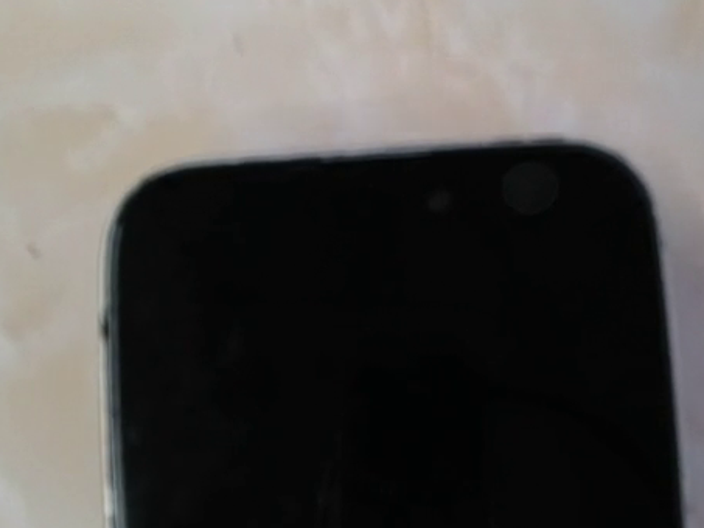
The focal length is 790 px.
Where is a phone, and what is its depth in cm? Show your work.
Location: (392, 438)
Endpoints: (107, 439), (673, 405)
Apparent size = sqrt((673 - 107)**2 + (439 - 405)**2) = 567 px
True size ~ 7.0 cm
Distance = focal length * true size / apparent size = 790 * 7.0 / 567 = 9.8 cm
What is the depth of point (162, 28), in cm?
12.8
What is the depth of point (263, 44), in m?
0.130
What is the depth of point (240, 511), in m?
0.092
